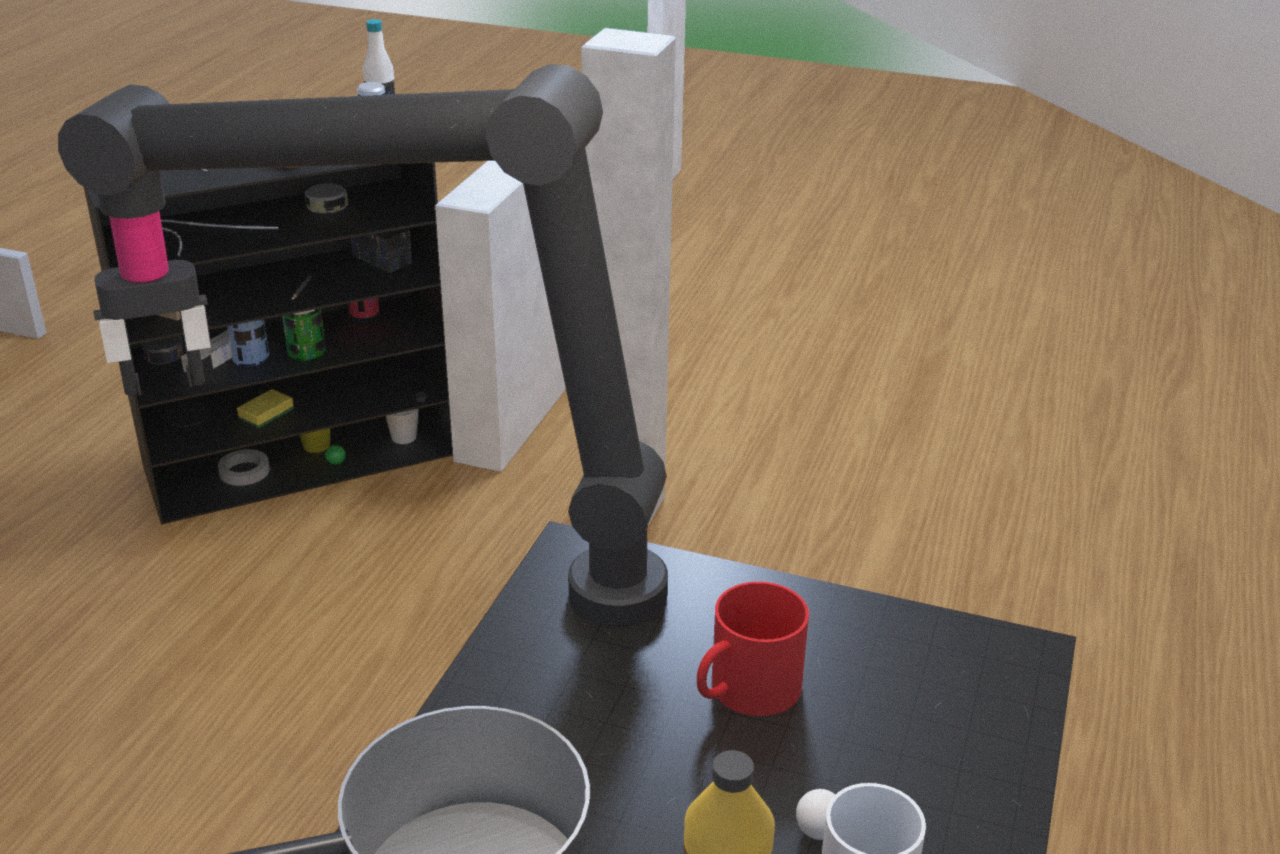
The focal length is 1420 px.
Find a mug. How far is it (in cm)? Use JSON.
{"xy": [756, 662], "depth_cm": 134.1}
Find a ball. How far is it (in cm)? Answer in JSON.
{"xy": [813, 812], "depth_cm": 122.5}
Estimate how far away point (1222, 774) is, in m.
2.422
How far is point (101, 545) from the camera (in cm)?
293.2
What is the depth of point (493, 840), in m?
1.237
